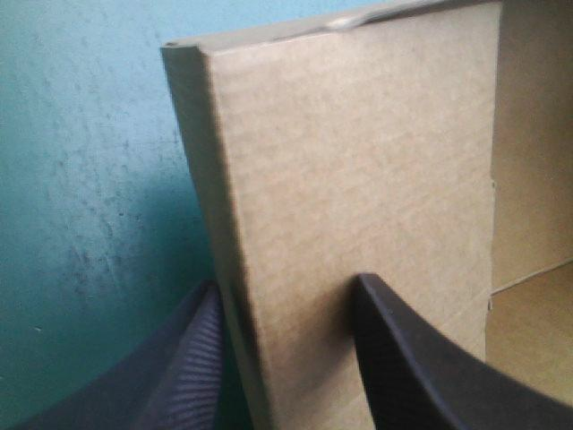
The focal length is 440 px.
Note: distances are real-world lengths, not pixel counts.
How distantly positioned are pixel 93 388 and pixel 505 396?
0.06 metres

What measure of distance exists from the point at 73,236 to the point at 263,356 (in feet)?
0.68

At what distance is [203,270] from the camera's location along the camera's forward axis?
29.4 centimetres

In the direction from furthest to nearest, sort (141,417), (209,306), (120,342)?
(120,342) > (209,306) > (141,417)

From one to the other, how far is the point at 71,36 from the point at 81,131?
0.07 meters

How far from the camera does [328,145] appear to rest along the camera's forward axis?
0.331 ft

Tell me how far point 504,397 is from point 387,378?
0.093ft

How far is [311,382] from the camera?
0.12 m

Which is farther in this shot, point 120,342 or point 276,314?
point 120,342

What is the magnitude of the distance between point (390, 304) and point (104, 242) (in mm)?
226

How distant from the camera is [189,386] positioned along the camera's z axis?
0.08 metres

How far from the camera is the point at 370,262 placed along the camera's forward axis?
0.396ft

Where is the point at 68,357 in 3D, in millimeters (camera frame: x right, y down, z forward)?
(-124, 95, 258)

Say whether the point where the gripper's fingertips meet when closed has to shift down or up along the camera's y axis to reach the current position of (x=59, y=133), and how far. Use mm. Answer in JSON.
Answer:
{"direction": "up", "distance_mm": 69}

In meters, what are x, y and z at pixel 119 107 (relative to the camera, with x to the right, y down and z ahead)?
(-0.111, -0.057, 0.301)

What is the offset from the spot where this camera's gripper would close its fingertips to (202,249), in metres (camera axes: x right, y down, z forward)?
(-0.056, 0.006, 0.177)

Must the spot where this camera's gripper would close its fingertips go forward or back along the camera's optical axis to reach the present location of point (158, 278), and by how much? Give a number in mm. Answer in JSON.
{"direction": "forward", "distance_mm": 164}

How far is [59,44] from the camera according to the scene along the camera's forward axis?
11.70 inches

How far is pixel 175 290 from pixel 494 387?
24.3 centimetres

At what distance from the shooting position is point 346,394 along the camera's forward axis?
0.422 ft

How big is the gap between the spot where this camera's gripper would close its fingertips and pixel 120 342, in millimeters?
188

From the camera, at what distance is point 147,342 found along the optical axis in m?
0.09

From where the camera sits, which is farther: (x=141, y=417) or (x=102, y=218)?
(x=102, y=218)

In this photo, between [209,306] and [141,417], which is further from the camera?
[209,306]

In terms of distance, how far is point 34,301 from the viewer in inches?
10.17

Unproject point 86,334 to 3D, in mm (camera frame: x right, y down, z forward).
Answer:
(-116, 83, 263)

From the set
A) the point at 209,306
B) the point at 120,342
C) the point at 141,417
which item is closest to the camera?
the point at 141,417
